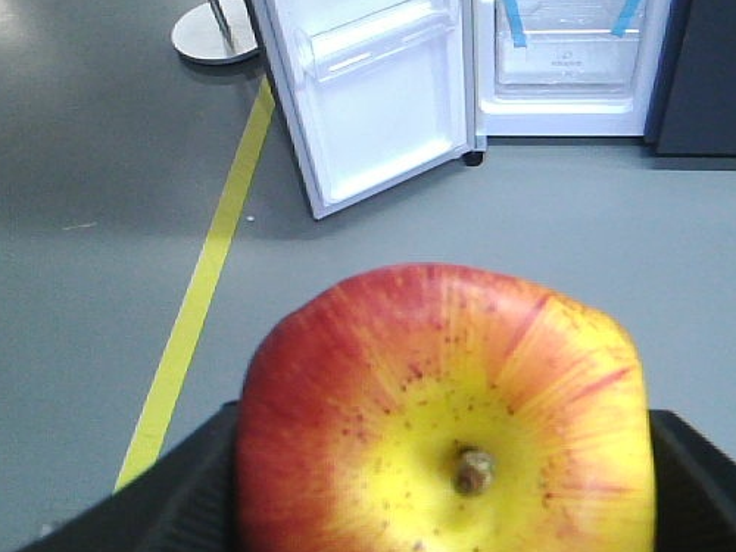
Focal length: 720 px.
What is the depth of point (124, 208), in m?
1.58
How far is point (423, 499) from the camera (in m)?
0.10
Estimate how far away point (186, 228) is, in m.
1.53
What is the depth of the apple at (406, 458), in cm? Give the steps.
Physical size ≈ 5.7 cm
Endpoints: (236, 458), (651, 458)
Size in the image = 651 - 236 = 415 px
Distance = focal length · physical size / size in the image = 720 · 5.7 / 415 = 9.9 cm
